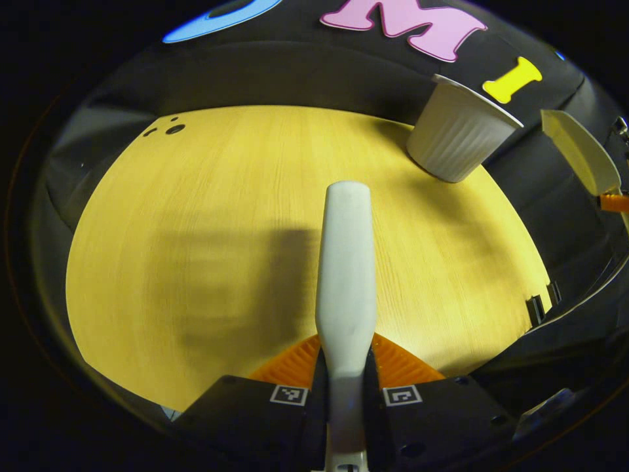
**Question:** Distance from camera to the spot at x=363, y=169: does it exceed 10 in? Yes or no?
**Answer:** Yes

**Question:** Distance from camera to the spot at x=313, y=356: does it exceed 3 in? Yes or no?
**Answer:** Yes

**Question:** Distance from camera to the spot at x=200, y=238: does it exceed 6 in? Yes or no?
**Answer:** Yes

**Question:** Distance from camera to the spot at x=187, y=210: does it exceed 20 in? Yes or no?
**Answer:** No

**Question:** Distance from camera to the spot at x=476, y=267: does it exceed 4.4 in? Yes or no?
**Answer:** Yes

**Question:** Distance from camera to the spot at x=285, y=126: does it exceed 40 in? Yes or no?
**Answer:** No

